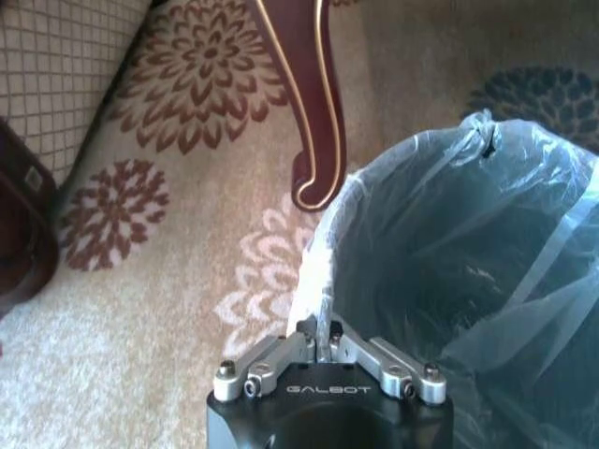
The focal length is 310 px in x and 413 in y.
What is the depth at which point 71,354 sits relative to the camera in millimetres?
543

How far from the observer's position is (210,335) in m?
0.53

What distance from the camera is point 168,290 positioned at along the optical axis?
1.909 feet

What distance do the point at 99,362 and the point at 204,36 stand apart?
75.9 cm

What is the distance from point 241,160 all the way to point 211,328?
0.31 m

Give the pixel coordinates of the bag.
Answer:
(449, 271)

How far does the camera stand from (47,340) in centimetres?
56.1

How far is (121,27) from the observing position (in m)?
0.79

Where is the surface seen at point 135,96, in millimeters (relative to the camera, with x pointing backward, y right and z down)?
(-861, -477, -275)

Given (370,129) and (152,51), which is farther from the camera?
(152,51)

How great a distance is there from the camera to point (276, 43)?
40.0cm

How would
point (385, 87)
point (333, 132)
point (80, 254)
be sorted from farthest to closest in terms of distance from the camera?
point (385, 87) > point (80, 254) > point (333, 132)

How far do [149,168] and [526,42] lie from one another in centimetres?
96.8

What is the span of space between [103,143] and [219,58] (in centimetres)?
36.2

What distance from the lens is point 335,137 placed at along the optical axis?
50.1 centimetres

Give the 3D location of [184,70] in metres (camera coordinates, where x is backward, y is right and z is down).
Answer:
(-0.887, -0.346, -0.341)

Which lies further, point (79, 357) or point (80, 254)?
point (80, 254)

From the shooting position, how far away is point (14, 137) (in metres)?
0.52
